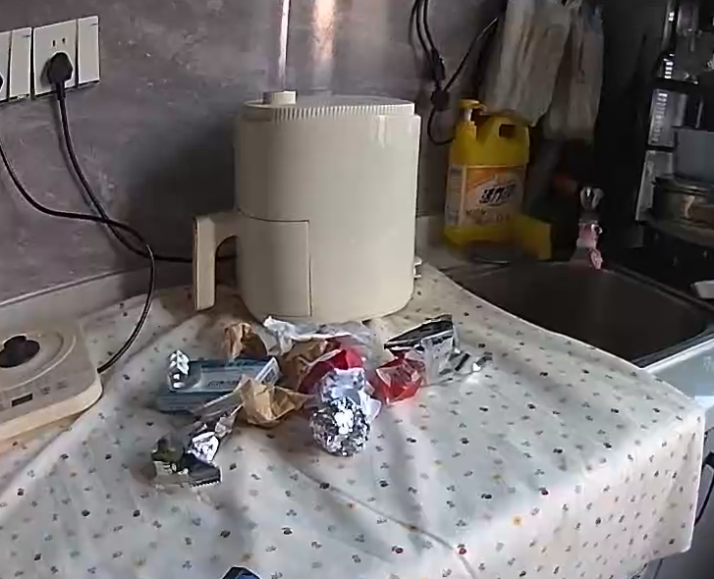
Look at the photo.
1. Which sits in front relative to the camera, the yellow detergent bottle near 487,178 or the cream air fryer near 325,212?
the cream air fryer
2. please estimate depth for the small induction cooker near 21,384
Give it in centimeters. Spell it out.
fifty-six centimetres
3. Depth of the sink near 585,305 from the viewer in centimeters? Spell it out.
ninety-four centimetres
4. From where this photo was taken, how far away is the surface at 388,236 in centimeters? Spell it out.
sixty-nine centimetres
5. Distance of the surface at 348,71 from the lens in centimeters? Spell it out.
eighty-seven centimetres
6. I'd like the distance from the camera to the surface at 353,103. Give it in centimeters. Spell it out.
sixty-five centimetres
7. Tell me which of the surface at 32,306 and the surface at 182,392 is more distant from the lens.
the surface at 32,306
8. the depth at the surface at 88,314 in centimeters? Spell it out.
seventy-seven centimetres
